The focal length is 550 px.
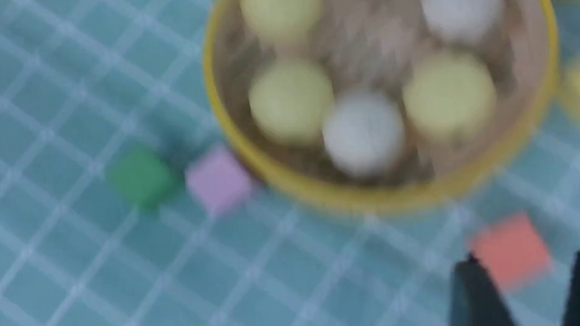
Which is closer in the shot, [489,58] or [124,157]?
[489,58]

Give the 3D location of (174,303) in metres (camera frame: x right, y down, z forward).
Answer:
(-0.086, 0.105, 0.417)

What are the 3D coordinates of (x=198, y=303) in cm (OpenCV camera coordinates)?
(-6.8, 10.4, 41.2)

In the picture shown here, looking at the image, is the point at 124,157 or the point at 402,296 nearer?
the point at 402,296

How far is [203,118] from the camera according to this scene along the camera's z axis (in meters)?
0.460

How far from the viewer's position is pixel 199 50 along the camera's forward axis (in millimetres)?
482

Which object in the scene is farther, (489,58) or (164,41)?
(164,41)

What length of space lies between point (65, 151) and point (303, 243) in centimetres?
22.9

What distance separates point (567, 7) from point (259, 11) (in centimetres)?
22.8

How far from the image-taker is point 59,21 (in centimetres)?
53.2

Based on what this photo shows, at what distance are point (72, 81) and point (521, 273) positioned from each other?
1.320 ft

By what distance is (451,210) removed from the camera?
0.384m

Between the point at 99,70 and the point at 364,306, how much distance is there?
1.021ft

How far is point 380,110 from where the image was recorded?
1.233 ft

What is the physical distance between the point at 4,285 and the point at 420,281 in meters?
0.334

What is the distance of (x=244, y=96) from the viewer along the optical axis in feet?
1.308

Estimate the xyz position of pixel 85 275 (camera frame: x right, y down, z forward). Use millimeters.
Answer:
(-161, 89, 444)

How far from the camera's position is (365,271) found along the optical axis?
38.7 cm

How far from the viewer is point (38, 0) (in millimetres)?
547

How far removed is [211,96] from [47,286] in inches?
8.41

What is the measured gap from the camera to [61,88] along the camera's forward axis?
0.507 metres
